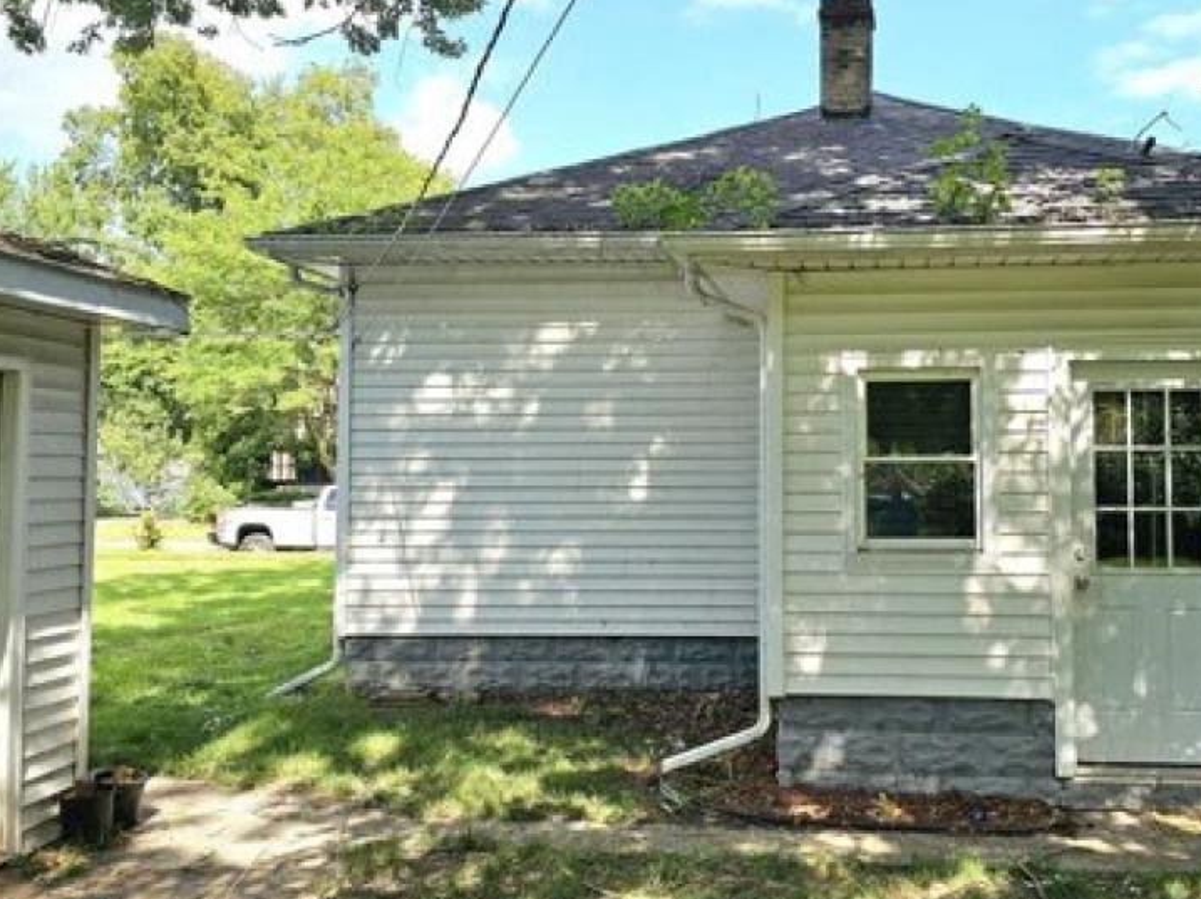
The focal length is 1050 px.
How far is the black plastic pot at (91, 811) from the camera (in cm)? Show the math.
Edge pixels: (91, 776), (91, 847)
True size ≈ 33.7 cm
Apparent size = 847 - 776 = 71 px
Depth = focal length * true size / apparent size = 1050 * 33.7 / 71 = 498.4 cm
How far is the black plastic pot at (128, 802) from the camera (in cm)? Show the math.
Edge pixels: (133, 767), (123, 830)
True size ≈ 31.0 cm
Apparent size = sqrt((133 - 123)^2 + (830 - 767)^2) = 64 px
Depth = focal length * true size / apparent size = 1050 * 31.0 / 64 = 508.6 cm
